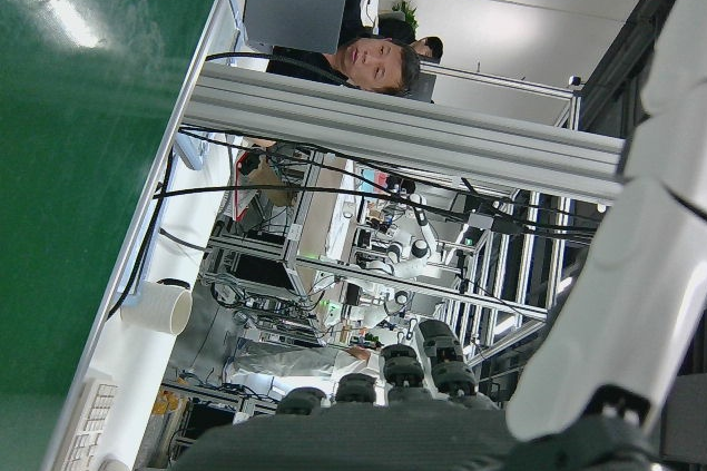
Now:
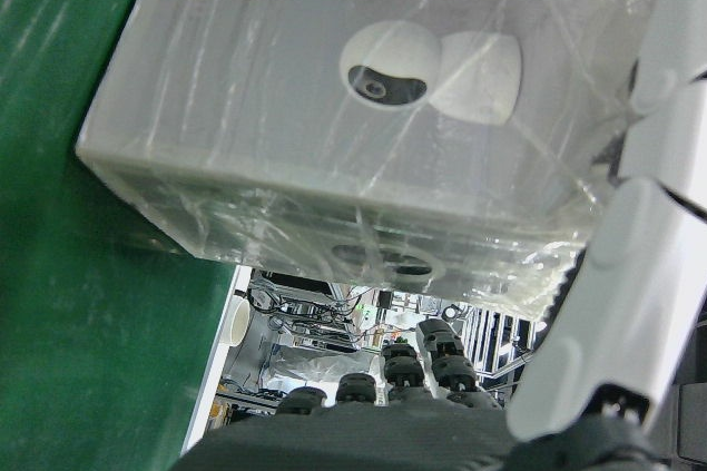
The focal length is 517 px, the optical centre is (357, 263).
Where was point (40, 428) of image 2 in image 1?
out of view
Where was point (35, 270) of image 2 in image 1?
out of view
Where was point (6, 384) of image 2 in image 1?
out of view
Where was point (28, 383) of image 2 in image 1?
out of view
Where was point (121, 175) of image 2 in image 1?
out of view
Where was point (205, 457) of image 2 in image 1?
on the gripper
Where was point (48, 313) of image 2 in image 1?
out of view
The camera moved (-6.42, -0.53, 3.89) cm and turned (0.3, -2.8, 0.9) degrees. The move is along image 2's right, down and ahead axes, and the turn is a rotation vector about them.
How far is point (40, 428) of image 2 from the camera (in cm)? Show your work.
Match in image 1: out of view, so can't triangulate
Estimated depth ≈ 15.2 cm
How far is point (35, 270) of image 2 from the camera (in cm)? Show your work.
Match in image 1: out of view, so can't triangulate
Estimated depth ≈ 16.0 cm
